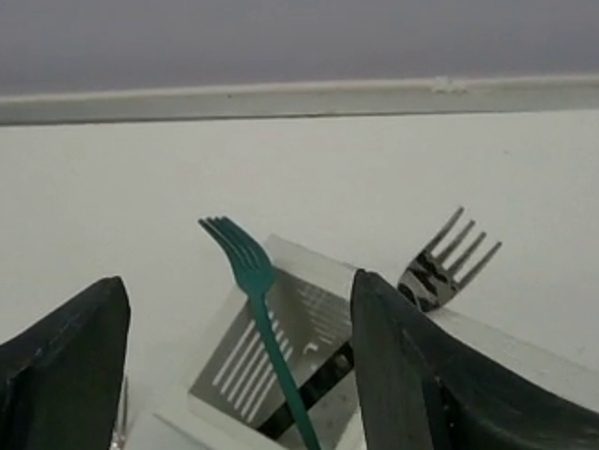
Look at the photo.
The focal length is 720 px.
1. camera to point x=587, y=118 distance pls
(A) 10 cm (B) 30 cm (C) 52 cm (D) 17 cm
C
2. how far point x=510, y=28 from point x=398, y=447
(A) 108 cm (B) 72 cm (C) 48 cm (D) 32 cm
C
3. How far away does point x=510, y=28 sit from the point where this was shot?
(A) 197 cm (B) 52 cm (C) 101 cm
B
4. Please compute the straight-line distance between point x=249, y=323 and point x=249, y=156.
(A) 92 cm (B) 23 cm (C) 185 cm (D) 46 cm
B
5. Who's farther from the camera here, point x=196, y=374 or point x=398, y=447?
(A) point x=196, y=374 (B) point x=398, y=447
A
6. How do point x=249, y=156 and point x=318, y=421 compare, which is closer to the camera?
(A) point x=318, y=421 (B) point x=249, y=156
A
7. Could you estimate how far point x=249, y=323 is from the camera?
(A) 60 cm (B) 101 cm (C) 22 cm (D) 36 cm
D
